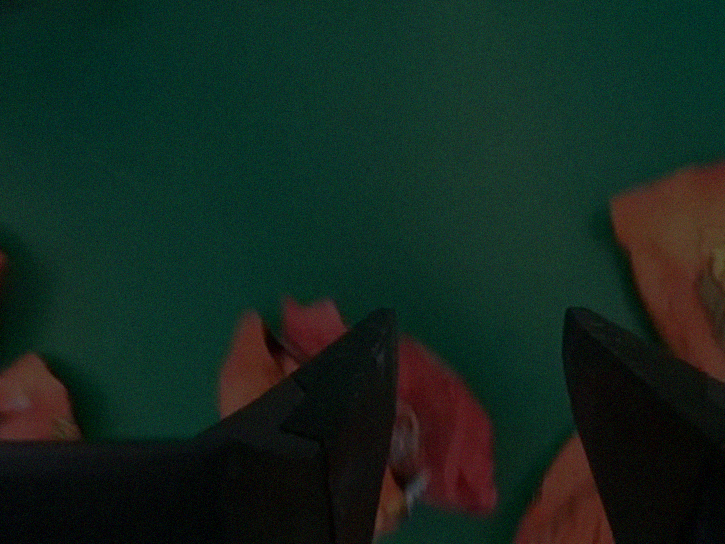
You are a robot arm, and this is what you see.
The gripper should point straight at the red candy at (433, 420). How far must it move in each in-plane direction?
Left 10 millimetres, down 46 millimetres.
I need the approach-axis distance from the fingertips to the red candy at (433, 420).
31 millimetres.
